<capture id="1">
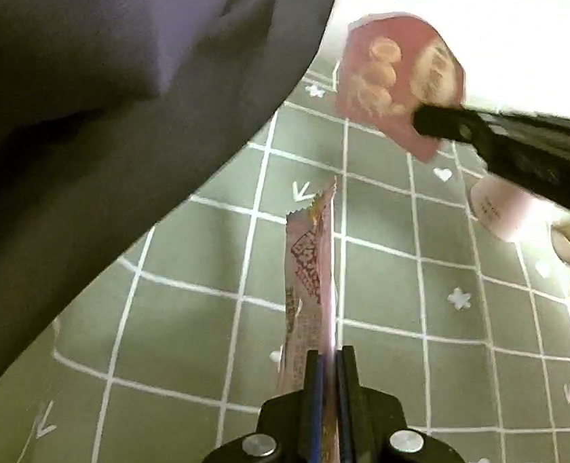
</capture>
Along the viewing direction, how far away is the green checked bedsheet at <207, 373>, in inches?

6.3 inches

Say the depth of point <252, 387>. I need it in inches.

6.3 inches

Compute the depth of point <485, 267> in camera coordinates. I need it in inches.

9.3 inches

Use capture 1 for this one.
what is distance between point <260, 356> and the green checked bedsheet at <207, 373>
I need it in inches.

0.9 inches

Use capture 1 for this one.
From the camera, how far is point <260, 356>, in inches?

6.7 inches

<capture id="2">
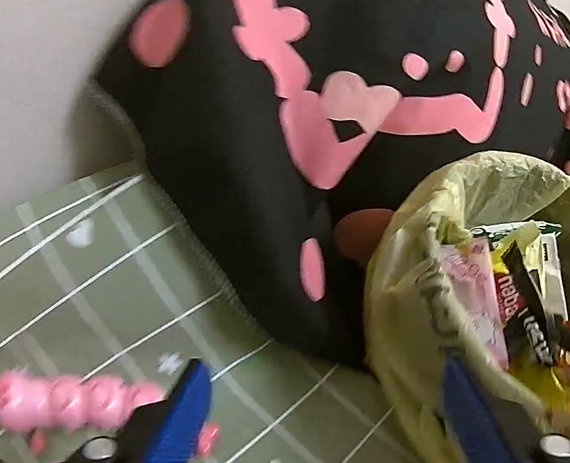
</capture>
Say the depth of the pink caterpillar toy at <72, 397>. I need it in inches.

7.4 inches

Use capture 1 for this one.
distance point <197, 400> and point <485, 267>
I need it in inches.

7.3 inches

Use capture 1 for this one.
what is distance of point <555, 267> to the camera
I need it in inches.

10.2 inches

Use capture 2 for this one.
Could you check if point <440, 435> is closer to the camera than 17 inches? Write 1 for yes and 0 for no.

1

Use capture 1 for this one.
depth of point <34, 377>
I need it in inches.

5.4 inches

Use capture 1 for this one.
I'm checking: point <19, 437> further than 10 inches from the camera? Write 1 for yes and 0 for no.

0

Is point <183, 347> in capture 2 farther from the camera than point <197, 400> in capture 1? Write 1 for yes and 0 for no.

1

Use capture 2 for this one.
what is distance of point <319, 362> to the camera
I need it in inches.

10.4 inches

